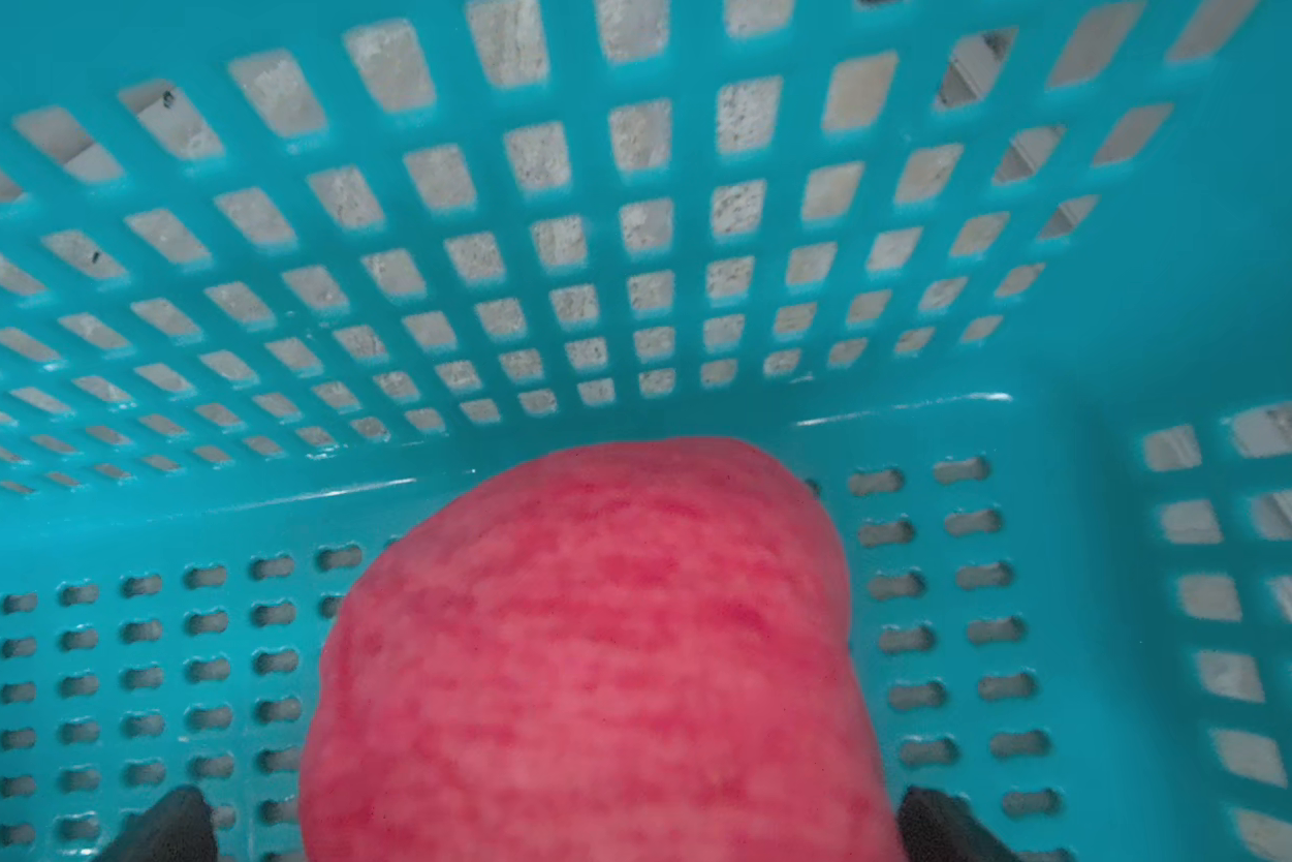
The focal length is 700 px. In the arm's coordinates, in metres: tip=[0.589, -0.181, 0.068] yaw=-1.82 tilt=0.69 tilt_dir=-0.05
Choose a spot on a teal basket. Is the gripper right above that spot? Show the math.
Teal basket: at (213, 154)
Spot straight below the gripper: (559, 808)
Offset right in the image: about -0.027 m
Offset up in the image: about 0.067 m
Image right, in the arm's axes = (cos(yaw), sin(yaw)) = (cos(-1.82), sin(-1.82)) = (-0.247, -0.969)
Image up, in the arm's axes = (-sin(yaw), cos(yaw)) = (0.969, -0.247)
Move = offset right * image right + offset up * image up = -0.027 * (-0.247, -0.969) + 0.067 * (0.969, -0.247) = (0.072, 0.010) m
Target = tip + move = (0.589, -0.181) + (0.072, 0.010) = (0.661, -0.171) m
Distance to move = sqrt(0.072^2 + 0.010^2) = 0.073 m
Lined up (within 0.02 m)? 0.073 >= 0.02, so no
